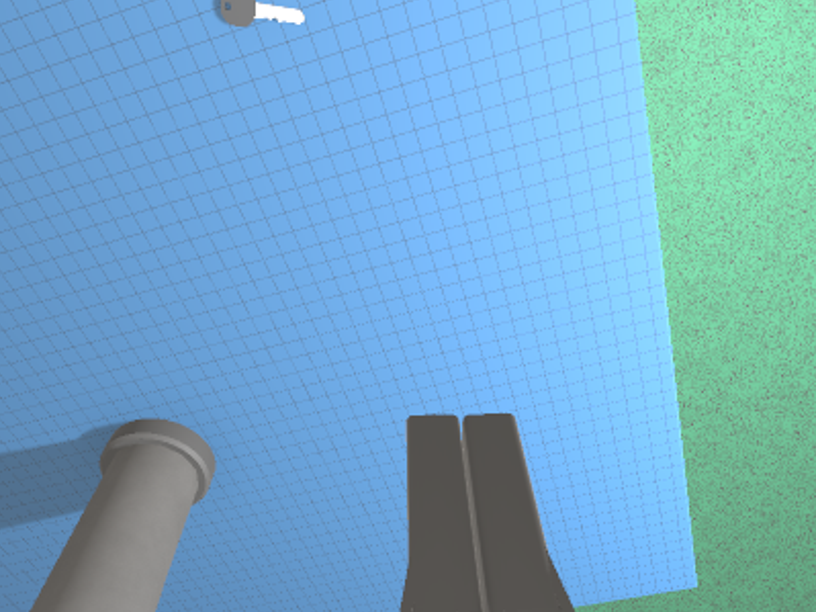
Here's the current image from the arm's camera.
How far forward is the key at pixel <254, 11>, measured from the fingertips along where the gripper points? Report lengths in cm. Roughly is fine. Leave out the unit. 29
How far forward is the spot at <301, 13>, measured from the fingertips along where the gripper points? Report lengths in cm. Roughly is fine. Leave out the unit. 29
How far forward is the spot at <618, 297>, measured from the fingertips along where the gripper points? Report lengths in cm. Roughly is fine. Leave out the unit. 30
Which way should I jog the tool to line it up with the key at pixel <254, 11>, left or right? left
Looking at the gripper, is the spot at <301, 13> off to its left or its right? left
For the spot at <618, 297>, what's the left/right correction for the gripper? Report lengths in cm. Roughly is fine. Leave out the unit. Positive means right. 14
